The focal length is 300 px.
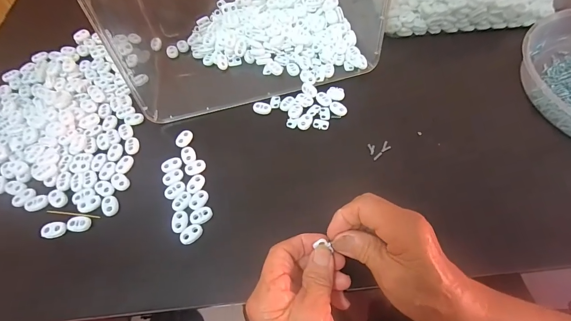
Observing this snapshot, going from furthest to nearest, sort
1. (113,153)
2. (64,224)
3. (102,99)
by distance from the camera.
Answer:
(102,99) → (113,153) → (64,224)

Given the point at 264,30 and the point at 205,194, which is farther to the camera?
the point at 264,30

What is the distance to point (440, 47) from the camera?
44.4 centimetres

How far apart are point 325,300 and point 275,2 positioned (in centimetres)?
38.1

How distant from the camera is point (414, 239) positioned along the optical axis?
0.692 feet

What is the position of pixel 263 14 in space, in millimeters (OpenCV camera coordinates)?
(-30, -201, 418)

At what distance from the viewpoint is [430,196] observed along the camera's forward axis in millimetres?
355

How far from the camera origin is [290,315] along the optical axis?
0.674ft

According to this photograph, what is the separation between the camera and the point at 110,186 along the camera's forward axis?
0.326 metres

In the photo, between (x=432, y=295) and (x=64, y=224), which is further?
(x=64, y=224)

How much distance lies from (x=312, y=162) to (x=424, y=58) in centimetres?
23.5

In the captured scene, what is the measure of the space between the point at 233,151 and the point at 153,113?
110 mm

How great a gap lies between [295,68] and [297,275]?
26.4 centimetres

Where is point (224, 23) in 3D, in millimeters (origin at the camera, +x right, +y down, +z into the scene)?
(-84, -191, 421)

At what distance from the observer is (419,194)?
359 mm

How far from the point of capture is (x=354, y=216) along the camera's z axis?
0.789 ft

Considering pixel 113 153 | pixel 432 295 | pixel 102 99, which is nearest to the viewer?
pixel 432 295

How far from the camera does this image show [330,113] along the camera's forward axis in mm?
371

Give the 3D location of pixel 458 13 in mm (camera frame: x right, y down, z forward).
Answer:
(234, -199, 411)

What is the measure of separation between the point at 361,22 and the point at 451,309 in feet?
1.198

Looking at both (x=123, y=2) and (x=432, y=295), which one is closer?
(x=432, y=295)

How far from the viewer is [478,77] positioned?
40.8 centimetres

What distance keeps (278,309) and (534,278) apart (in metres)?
1.198
